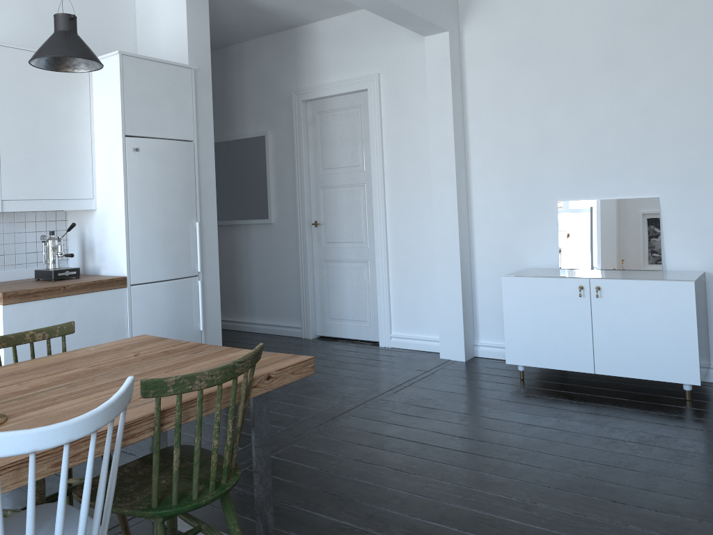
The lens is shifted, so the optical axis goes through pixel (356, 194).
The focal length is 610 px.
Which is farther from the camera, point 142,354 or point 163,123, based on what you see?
point 163,123

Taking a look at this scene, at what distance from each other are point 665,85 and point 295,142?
3.34m

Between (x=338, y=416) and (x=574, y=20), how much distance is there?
327 centimetres

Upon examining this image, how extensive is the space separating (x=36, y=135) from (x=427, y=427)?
9.86 ft

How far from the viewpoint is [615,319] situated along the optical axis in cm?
388

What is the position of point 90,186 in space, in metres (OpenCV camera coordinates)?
(-1.82, -0.05, 4.20)

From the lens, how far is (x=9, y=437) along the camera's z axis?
4.14 ft

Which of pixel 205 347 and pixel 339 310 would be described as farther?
pixel 339 310

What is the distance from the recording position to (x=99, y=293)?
3.88m

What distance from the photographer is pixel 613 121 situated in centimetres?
441

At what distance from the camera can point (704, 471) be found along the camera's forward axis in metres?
2.75

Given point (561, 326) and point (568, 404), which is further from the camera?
point (561, 326)

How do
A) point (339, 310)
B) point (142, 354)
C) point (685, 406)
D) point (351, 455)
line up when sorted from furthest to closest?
point (339, 310) > point (685, 406) > point (351, 455) > point (142, 354)

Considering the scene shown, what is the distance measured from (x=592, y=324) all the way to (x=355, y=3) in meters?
2.66

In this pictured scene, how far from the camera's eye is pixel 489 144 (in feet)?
16.3

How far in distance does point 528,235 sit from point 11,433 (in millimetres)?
4073

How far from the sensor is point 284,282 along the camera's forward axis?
246 inches

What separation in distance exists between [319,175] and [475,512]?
155 inches

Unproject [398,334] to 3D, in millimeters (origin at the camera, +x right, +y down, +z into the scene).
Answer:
(376, 1251, 5467)

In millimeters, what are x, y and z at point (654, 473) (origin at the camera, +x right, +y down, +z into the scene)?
(1344, 1256, 2762)

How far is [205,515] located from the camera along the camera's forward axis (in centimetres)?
257

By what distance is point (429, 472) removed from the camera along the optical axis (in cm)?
288

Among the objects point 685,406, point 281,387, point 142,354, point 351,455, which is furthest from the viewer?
point 281,387
